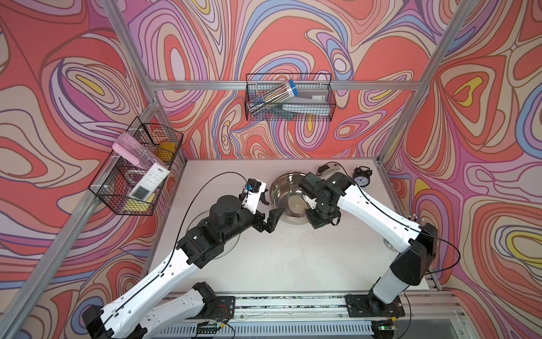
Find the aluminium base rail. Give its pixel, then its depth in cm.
(424, 314), 122.7 cm
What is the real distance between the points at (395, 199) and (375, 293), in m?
0.61
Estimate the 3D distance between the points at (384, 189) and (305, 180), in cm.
67.8
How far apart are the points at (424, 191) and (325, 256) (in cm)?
52.8
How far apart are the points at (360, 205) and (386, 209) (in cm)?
5.7
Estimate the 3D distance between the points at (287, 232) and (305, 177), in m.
0.40
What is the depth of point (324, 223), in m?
0.68
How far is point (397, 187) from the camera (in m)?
1.12
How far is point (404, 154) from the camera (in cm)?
104.9
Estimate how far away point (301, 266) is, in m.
0.85
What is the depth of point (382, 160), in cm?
125.1
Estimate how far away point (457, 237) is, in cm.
74.8
